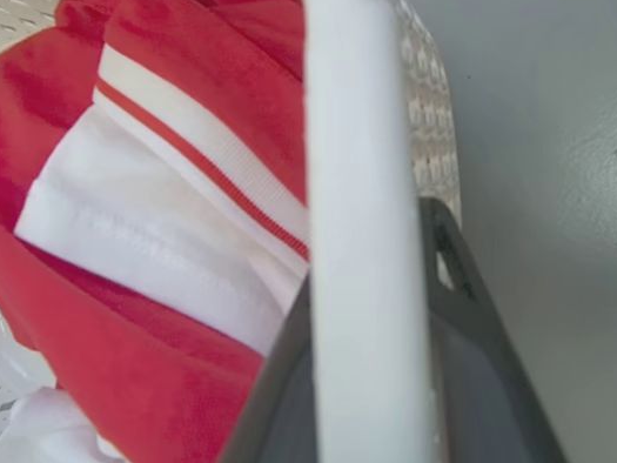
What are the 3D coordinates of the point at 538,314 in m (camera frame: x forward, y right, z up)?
(0.202, 0.082, -0.030)

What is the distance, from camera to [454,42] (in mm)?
204

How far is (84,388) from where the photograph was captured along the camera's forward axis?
0.16m

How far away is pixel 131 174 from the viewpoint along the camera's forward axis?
0.17m

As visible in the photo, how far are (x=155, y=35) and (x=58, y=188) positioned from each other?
0.05m

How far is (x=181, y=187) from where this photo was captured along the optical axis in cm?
16.9

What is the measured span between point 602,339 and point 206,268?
0.438 feet

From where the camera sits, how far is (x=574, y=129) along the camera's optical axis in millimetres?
188

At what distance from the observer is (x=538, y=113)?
194 millimetres

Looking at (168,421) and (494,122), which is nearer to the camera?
(168,421)

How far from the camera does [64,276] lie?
174 millimetres

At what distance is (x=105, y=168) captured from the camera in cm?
17.0

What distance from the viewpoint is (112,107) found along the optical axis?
6.53 inches

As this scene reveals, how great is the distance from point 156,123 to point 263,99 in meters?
0.03

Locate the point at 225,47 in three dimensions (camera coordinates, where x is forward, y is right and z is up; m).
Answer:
(0.166, -0.024, 0.053)

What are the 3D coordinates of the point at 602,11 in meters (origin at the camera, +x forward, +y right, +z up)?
(0.180, 0.100, 0.075)

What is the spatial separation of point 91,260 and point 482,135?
0.14m

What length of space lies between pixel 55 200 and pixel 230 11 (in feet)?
0.25

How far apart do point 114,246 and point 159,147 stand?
3.1 centimetres
